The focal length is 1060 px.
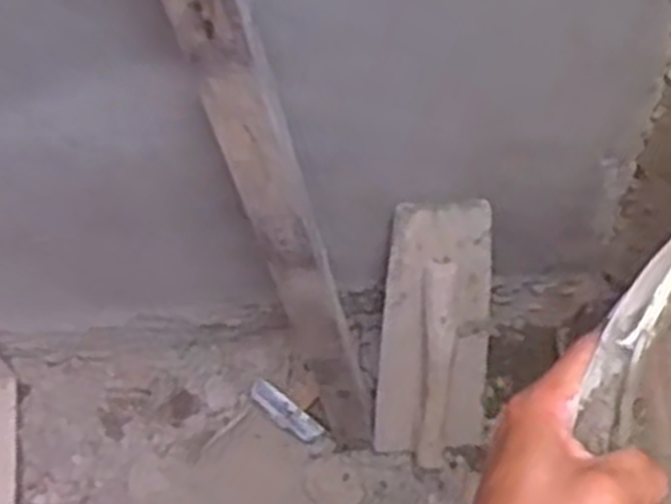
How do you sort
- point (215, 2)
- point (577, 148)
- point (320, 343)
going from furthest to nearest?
point (320, 343), point (577, 148), point (215, 2)

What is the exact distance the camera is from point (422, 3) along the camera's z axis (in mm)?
984

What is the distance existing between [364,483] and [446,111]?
55.1 centimetres

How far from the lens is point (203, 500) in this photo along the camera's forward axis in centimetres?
145.0

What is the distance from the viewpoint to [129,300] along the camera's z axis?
4.938 ft

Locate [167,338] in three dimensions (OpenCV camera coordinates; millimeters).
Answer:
(-233, 121, 1506)

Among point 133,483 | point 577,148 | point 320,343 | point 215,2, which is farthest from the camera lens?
point 133,483

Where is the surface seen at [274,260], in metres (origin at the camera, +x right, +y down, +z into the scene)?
(-0.058, 0.009, 1.052)

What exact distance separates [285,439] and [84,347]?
317 mm

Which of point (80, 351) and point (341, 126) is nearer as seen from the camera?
point (341, 126)

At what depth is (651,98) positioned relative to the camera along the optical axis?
3.435 ft

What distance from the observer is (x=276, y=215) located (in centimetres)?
101.5

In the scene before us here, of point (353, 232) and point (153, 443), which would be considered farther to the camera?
point (153, 443)

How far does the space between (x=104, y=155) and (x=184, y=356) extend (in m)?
0.331

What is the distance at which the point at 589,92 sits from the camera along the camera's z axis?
3.478 feet

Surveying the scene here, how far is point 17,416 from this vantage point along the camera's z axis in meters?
1.501

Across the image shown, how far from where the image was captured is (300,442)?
4.737ft

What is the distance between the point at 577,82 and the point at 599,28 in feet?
0.256

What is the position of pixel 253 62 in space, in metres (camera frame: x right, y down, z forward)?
(-0.062, -0.145, 0.842)

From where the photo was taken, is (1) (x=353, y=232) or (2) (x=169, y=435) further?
(2) (x=169, y=435)

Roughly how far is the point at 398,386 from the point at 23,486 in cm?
53.4

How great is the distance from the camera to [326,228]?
4.215ft

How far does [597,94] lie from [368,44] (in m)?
0.233
